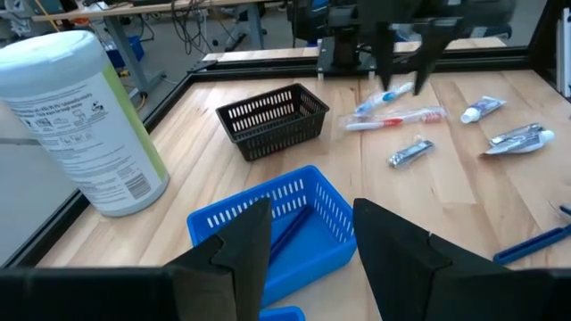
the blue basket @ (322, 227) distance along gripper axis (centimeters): 19.7
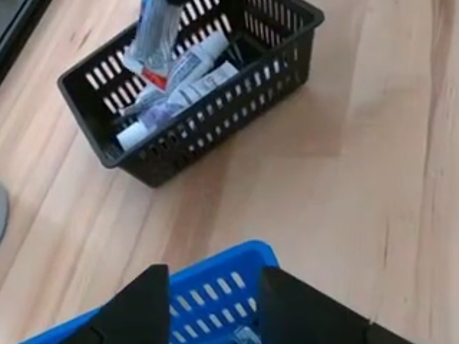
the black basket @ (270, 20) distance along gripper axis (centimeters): 24.9
